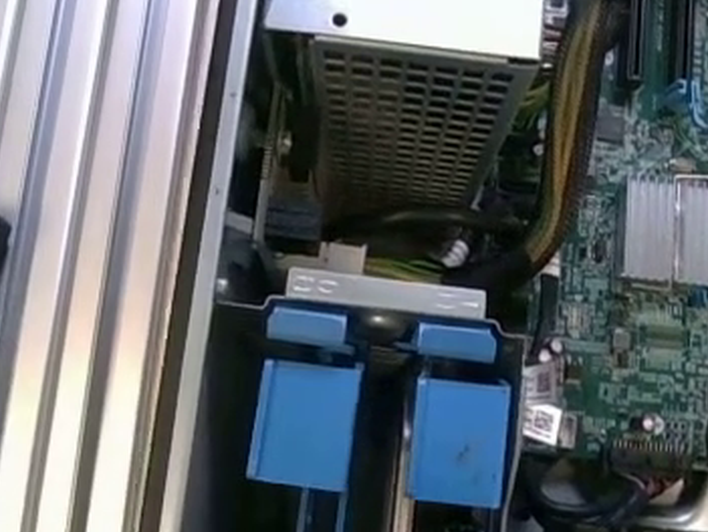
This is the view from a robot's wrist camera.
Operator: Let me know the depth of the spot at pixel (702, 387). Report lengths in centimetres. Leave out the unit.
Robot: 30.4
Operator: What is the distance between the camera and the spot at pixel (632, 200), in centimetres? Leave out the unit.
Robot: 31.6
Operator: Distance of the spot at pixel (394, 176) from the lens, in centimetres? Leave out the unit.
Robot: 25.9
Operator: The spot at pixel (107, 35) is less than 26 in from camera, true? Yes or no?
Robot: Yes
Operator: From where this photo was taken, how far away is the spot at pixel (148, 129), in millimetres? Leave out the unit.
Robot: 354
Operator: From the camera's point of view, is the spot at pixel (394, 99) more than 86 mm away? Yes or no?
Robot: Yes
